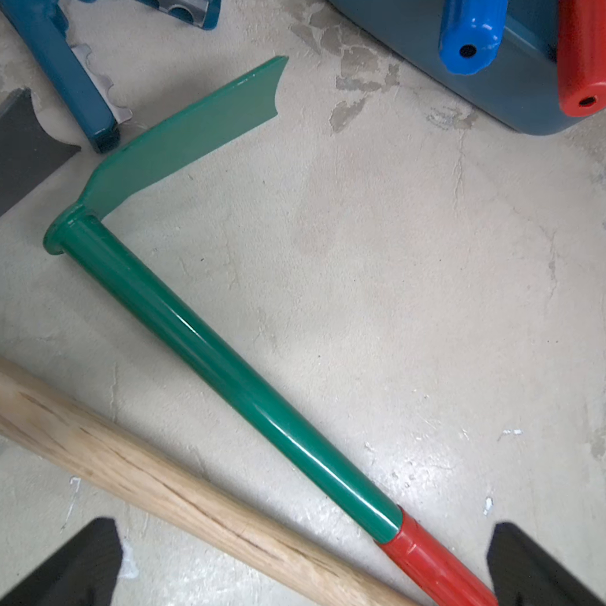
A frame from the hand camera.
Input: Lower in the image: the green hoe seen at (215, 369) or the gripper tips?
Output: In the image, the gripper tips appear lower than the green hoe seen at (215, 369).
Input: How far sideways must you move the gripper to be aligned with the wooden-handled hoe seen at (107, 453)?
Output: 3.7 inches left or so.
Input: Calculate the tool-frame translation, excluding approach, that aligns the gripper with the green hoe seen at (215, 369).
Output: Go 1.9 inches left and 0.9 inches down.
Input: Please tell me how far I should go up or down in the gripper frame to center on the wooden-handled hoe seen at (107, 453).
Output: The gripper should go 1.7 inches down.
